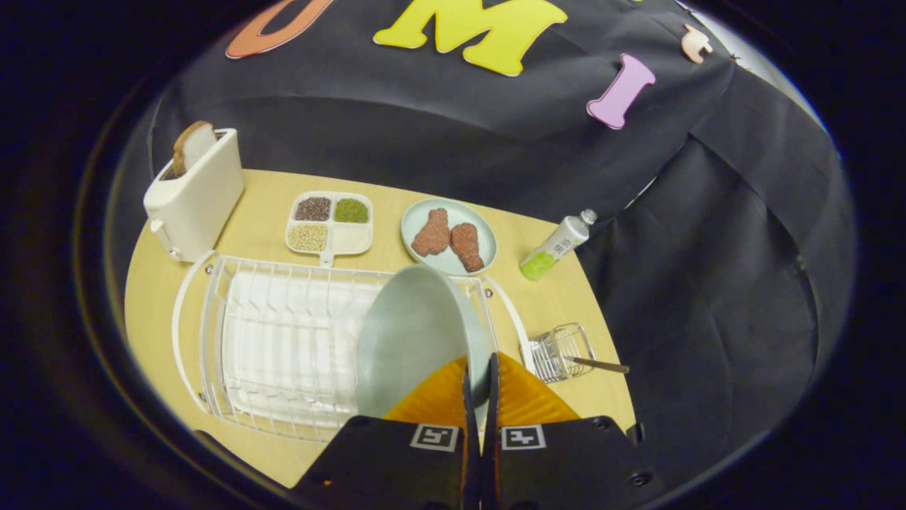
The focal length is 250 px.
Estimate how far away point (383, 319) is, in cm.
21.9
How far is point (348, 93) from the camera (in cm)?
36.7
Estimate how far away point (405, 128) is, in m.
0.496
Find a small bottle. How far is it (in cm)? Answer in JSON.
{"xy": [570, 234], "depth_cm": 43.6}
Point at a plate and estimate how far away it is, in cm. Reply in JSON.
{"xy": [445, 261], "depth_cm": 47.2}
